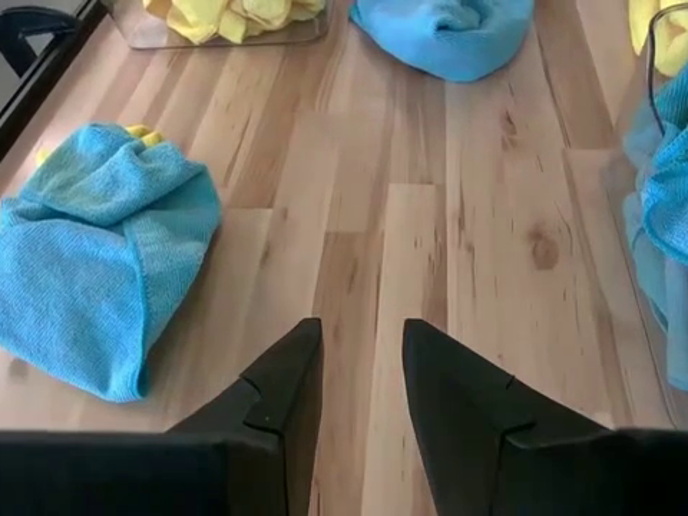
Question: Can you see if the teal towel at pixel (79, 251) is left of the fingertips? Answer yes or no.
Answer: Yes.

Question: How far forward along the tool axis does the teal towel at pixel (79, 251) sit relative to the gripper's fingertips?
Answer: About 17.5 cm.

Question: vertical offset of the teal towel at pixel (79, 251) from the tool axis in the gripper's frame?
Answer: 3.6 cm down.

